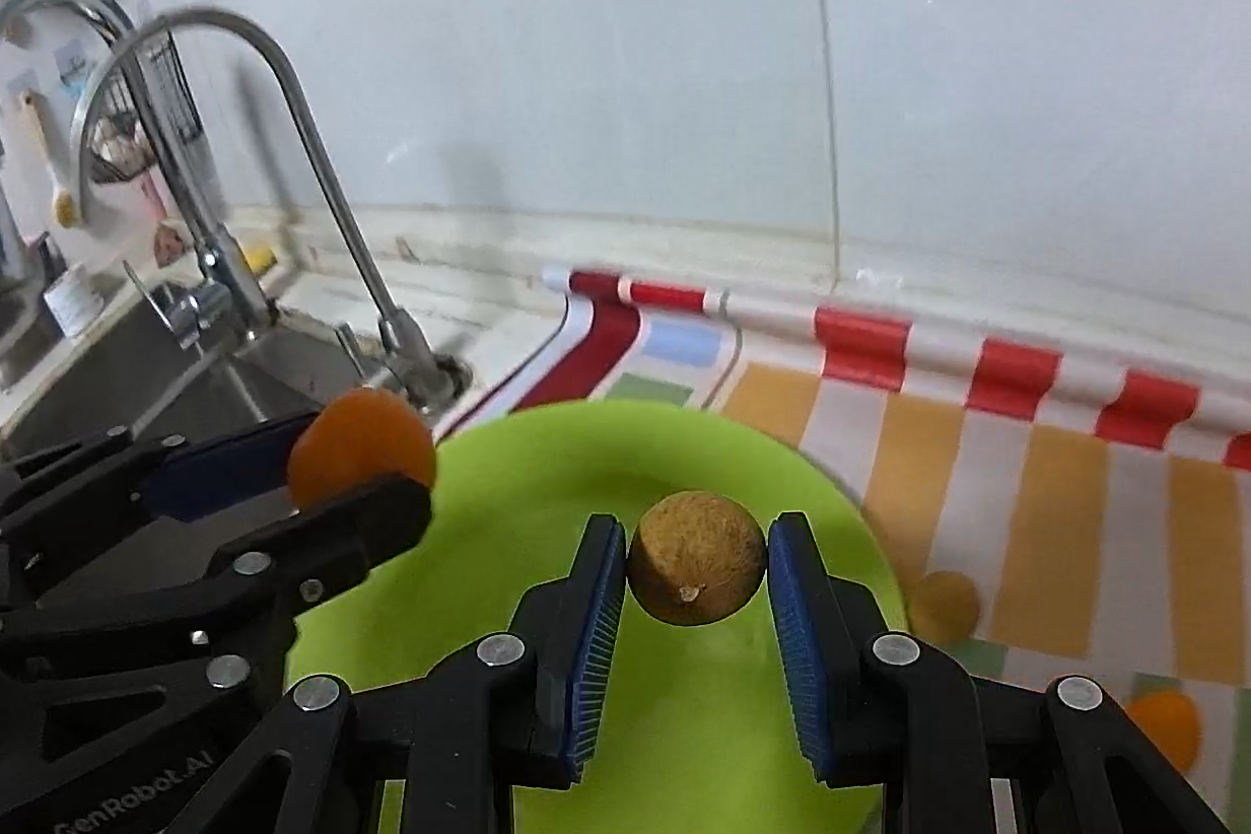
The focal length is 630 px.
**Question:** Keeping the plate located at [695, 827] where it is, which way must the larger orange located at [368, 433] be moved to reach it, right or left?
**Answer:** right

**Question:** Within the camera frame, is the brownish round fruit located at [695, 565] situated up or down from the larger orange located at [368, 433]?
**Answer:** down

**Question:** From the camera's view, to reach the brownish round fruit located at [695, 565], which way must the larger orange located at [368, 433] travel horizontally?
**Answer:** right

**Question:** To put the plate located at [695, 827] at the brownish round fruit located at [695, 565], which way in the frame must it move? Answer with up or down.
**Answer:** up

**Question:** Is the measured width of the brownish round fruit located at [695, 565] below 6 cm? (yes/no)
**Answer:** yes

